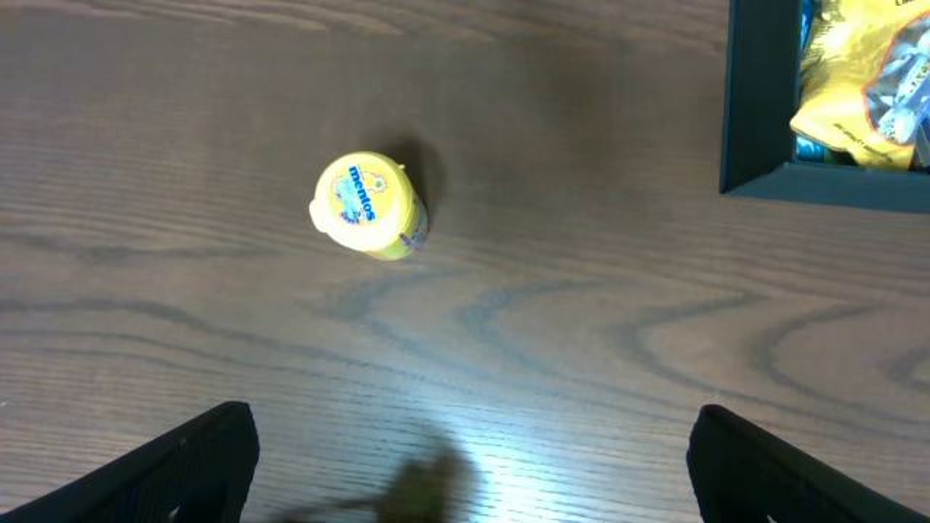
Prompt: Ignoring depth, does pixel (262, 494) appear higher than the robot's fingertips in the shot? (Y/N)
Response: N

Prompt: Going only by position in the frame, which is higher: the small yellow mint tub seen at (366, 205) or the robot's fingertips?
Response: the small yellow mint tub seen at (366, 205)

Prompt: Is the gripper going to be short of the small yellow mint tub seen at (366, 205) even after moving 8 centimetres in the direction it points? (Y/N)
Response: Y

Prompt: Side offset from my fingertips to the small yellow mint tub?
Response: 5.6 centimetres left

